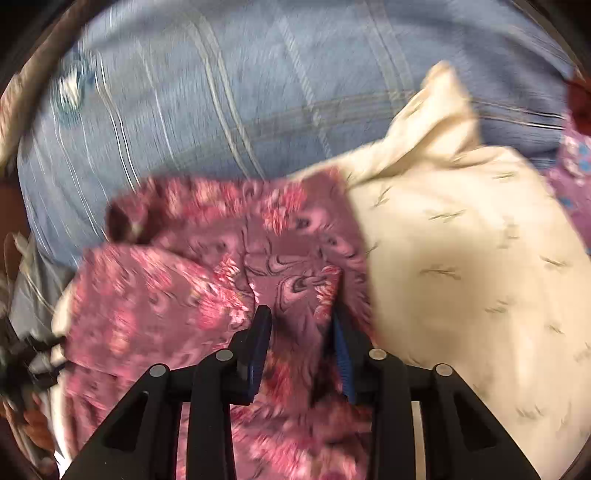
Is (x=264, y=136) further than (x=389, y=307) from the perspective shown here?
Yes

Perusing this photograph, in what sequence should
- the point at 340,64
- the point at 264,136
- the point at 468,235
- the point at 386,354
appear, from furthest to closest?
the point at 264,136 > the point at 340,64 > the point at 468,235 > the point at 386,354

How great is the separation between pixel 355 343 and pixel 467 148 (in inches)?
6.21

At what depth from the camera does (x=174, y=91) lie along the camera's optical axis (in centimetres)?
15.4

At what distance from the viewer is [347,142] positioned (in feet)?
0.555

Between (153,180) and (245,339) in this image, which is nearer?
(245,339)

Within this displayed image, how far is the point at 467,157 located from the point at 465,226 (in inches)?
2.38

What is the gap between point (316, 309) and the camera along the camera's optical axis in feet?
0.373

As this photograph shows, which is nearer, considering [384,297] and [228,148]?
[384,297]

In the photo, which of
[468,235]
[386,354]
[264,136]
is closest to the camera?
[386,354]

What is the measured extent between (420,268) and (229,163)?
0.179 m

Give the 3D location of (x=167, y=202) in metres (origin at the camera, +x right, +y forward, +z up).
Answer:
(-0.129, 0.193, 0.050)

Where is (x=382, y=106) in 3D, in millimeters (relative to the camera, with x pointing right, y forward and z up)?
(65, 143, 115)

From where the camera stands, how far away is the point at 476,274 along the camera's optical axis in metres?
0.098

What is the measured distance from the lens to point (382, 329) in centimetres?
10.7

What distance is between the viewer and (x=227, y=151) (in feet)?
0.613

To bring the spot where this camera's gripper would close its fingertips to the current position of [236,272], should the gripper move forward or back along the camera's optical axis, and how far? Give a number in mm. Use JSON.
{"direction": "forward", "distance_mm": 22}

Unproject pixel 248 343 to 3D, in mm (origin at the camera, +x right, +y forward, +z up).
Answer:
(-21, 86, -37)

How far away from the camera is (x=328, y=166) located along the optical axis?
0.179 metres

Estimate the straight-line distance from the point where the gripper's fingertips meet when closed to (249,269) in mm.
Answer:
47

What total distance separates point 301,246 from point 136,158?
0.216 metres

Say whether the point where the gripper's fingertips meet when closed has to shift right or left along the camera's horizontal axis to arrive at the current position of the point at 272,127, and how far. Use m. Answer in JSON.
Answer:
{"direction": "left", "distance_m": 0.024}

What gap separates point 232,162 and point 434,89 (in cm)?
18.1

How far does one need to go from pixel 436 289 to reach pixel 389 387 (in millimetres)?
67

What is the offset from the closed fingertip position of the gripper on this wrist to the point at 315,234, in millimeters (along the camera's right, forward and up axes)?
(9, 19, 48)

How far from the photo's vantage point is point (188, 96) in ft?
0.517

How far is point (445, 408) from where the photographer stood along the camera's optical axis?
48mm
